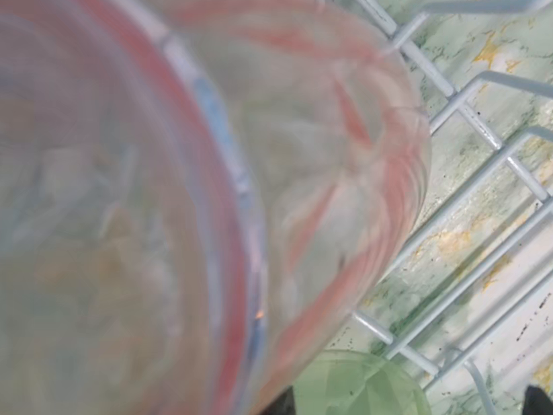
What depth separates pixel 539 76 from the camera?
0.477 feet

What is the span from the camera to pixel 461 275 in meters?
0.187

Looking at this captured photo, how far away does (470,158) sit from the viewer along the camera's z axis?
16.4cm

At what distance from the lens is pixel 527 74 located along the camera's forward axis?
146 mm

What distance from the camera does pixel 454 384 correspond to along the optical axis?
0.700 ft

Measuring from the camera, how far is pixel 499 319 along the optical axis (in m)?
0.193

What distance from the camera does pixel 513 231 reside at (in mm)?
174
